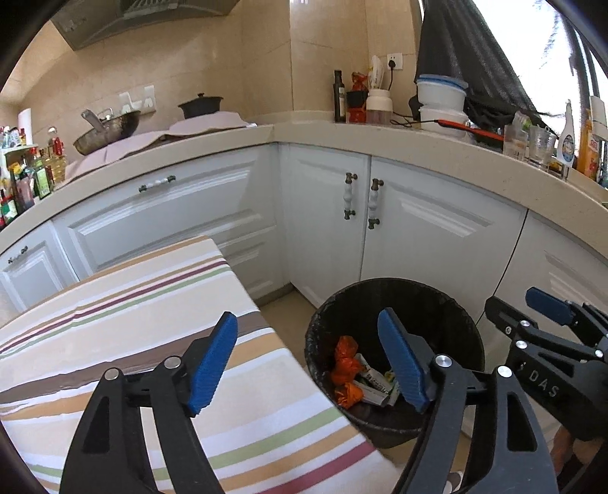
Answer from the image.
### The striped cloth near column 133, row 330 is it farther from camera than the black trash bin near column 448, row 315? Reply YES or NO.
NO

### Check whether the orange-red wrapper near column 344, row 366 lies at a greater depth than the spot at pixel column 290, row 387. Reply YES or NO.
YES

### The spot at pixel column 300, row 378 or the beige counter near column 380, row 140, which one's closer?
The spot at pixel column 300, row 378 is closer.

